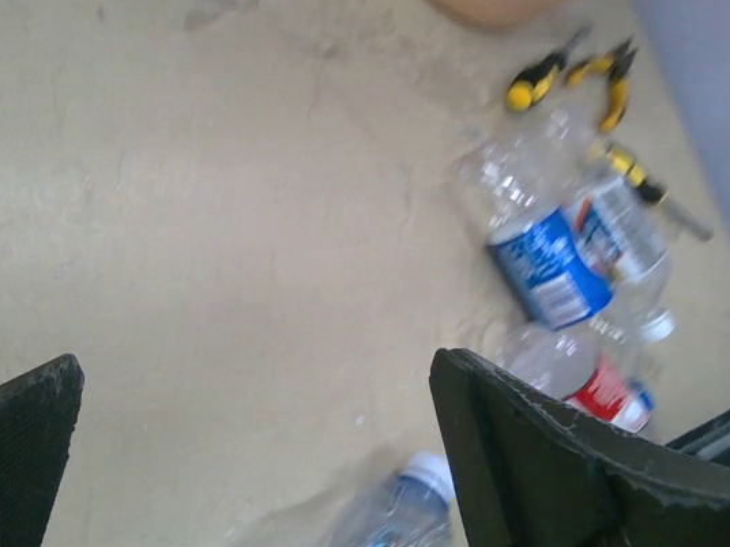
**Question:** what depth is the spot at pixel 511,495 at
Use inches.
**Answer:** Maybe 4.2 inches.

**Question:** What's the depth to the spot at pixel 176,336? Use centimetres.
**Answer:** Estimated at 30.8 centimetres.

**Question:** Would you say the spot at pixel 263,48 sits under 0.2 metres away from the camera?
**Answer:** no

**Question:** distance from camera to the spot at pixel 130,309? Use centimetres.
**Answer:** About 29.7 centimetres.

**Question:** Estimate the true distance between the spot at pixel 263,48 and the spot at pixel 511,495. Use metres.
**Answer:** I'd say 0.362 metres.

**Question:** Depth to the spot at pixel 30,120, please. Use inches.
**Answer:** Roughly 11.5 inches.

